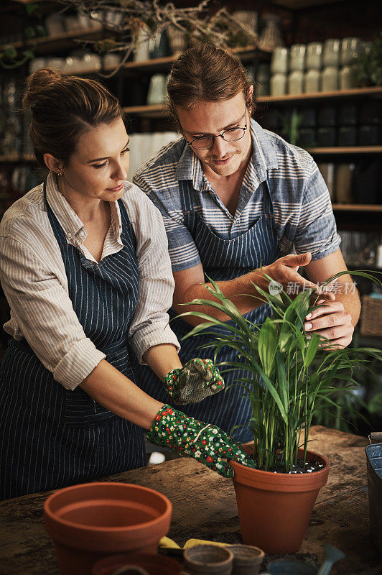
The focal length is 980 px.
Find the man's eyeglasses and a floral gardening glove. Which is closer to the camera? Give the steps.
Man's eyeglasses: at (224, 135), depth ~ 214.8 cm
Floral gardening glove: at (196, 440), depth ~ 180.2 cm
Depths: 180.2 < 214.8
Closer to the camera: floral gardening glove
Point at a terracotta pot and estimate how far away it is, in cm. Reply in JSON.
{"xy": [277, 504], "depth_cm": 169.4}
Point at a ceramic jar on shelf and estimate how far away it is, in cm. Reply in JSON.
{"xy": [271, 33], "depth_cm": 467.4}
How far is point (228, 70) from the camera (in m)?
2.14
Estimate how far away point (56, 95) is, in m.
1.97
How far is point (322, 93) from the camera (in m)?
4.35
